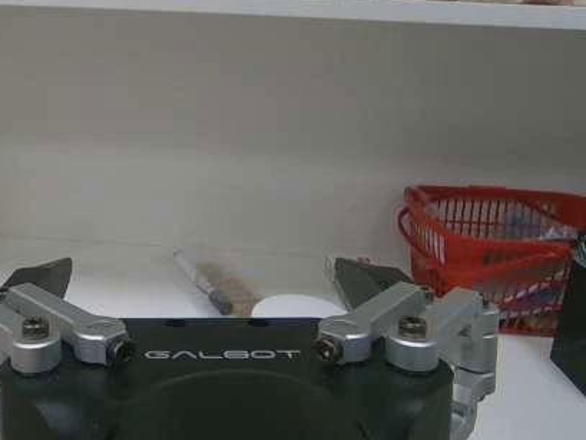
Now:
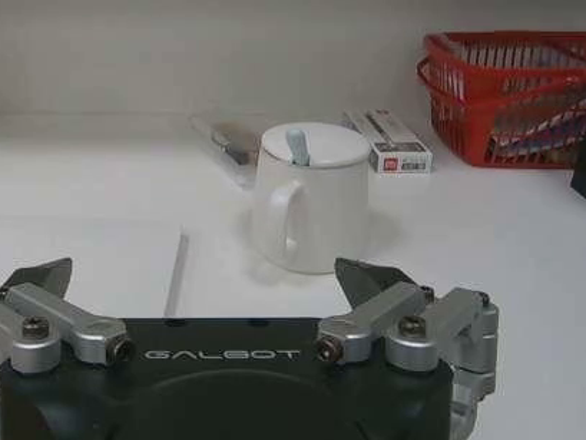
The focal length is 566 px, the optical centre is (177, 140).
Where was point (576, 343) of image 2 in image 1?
out of view
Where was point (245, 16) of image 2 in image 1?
[233, 157]
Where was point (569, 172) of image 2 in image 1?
[548, 340]
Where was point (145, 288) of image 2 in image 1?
out of view
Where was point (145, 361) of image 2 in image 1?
on the gripper
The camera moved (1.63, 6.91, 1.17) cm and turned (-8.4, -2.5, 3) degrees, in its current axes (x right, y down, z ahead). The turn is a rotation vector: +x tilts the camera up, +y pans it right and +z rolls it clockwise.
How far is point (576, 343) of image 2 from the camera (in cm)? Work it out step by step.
In image 1: out of view, so can't triangulate
Estimated depth ≈ 36.6 cm
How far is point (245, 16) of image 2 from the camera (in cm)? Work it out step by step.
In image 1: (233, 157)
Lens distortion: small
Without the rotation = (233, 157) rotated by (8.4, 2.5, -3) degrees = (257, 70)
Disparity in y = 70 − 16 = 54 px
Pixels from centre = 70 − 140 = -70 px
Depth = (focal length × move down − pixels from centre × move ahead) ÷ disparity = (566 × 6.91 − (-70) × 1.17) ÷ 54 = (3911.06 − (-81.9)) ÷ 54 = 3992.96 ÷ 54 = 73.9 cm
